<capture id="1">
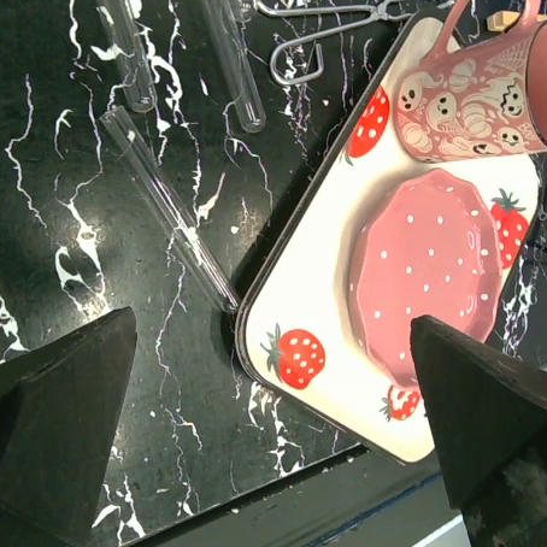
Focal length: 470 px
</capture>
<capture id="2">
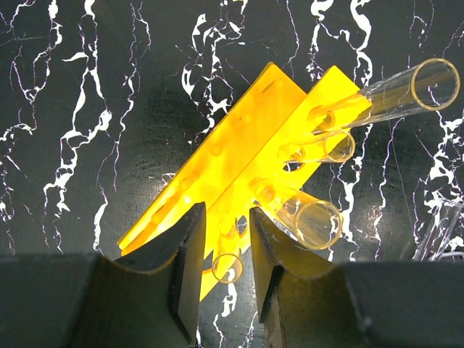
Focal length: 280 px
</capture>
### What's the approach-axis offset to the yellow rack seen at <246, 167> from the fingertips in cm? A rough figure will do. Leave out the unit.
5

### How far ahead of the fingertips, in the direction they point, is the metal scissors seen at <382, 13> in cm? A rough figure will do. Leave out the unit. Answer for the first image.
32

